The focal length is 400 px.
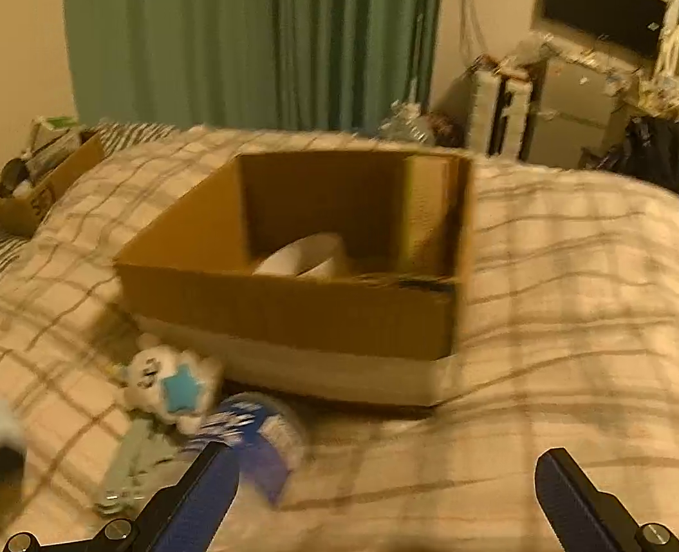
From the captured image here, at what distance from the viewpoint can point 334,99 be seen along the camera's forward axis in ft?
7.630

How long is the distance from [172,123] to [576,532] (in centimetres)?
160.4

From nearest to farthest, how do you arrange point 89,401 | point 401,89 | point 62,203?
point 89,401, point 62,203, point 401,89

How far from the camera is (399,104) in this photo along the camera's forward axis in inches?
70.84

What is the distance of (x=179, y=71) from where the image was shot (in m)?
1.311

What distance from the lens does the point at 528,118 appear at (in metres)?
1.746

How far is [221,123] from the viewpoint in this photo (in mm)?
1740

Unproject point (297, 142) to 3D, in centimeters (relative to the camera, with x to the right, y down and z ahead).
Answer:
(-6.7, -20.2, 57.3)

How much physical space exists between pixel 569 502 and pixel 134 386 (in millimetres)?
238

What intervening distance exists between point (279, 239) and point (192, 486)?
1.100 feet

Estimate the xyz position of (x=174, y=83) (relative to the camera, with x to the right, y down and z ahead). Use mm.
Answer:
(-639, -749, 1300)

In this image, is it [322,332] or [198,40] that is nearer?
[322,332]

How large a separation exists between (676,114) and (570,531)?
167.8cm

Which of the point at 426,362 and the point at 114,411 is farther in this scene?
the point at 114,411

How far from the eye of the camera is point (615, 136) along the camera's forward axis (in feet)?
5.481

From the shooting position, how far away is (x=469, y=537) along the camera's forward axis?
118 millimetres

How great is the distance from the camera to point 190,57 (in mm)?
1354
